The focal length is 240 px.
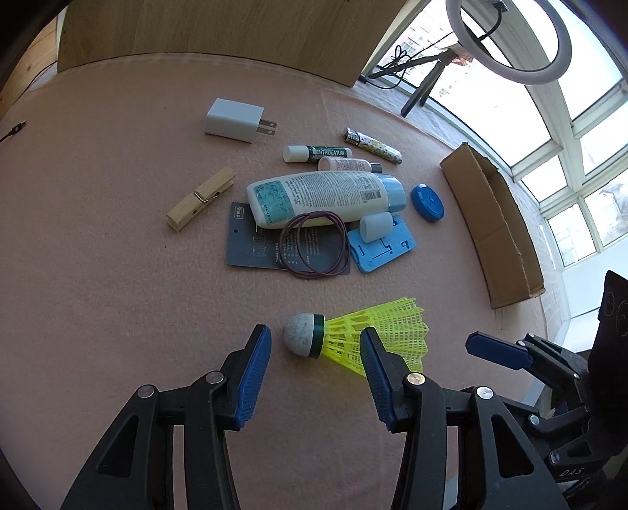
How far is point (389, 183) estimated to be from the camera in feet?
0.667

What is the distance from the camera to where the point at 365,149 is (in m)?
0.255

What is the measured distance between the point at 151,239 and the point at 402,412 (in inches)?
6.36

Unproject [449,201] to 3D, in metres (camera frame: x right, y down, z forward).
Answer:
(0.200, -0.098, 0.310)

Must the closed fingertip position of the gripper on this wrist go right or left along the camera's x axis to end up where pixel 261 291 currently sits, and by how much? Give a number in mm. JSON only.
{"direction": "left", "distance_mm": 34}

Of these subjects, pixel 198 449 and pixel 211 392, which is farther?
pixel 211 392

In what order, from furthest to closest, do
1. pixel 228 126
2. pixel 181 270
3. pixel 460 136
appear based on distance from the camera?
pixel 460 136 > pixel 228 126 > pixel 181 270

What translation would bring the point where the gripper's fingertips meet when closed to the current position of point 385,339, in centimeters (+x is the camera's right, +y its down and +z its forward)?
(4.2, 0.8, 0.4)

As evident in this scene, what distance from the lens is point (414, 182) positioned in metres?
0.280

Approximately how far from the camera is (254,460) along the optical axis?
109mm

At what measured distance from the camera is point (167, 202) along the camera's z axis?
14.1 cm

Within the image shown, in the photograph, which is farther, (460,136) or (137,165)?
(460,136)

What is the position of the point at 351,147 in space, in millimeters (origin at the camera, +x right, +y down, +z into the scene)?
(41, -136, 248)

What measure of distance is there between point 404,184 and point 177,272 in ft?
0.849

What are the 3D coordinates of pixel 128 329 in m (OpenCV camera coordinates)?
(-0.108, 0.036, 0.106)

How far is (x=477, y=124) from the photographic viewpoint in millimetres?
575

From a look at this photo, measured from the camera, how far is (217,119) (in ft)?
0.527

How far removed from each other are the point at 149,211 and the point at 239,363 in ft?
0.403

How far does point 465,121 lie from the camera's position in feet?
1.853

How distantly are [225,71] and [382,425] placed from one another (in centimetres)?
41.9

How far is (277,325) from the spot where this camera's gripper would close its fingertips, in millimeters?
29

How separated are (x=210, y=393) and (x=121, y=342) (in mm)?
85

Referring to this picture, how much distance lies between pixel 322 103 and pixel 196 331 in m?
0.300

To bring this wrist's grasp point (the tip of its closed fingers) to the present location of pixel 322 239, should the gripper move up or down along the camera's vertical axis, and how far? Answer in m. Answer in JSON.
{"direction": "up", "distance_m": 0.056}

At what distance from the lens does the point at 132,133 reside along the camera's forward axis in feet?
0.467

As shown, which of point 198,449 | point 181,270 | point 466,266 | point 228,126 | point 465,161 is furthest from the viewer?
point 465,161

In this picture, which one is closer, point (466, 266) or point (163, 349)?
point (163, 349)
